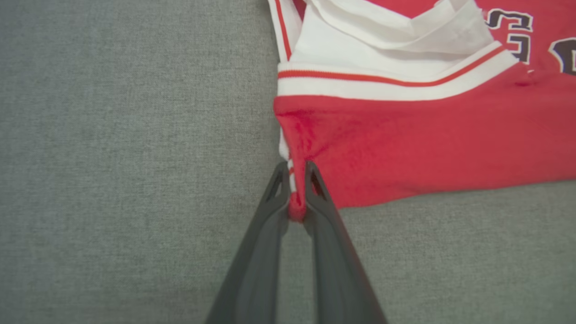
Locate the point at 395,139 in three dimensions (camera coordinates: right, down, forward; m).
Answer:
(0.063, -0.013, 0.131)

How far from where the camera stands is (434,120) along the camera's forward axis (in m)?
0.13

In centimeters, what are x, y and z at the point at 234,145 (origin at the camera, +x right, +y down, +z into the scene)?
(-3.1, -0.9, 13.0)

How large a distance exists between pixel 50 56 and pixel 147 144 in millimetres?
99

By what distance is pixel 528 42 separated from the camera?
15.1 cm

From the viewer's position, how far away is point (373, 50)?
0.14 meters

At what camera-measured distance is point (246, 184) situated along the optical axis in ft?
0.41

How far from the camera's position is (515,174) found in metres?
0.13

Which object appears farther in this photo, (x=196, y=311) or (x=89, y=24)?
(x=89, y=24)

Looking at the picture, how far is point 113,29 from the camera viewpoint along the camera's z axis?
0.473 ft

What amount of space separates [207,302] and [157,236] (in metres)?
0.04

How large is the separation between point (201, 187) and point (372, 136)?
0.10 meters

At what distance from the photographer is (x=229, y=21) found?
0.15 metres

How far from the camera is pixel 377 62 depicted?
0.450ft

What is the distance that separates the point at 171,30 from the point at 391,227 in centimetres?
18.7

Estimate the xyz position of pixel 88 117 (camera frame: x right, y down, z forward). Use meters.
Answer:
(-0.119, -0.026, 0.129)

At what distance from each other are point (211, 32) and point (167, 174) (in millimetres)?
97

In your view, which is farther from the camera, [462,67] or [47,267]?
[462,67]

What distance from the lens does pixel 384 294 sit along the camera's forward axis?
125mm

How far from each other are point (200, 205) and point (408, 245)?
4.70 inches
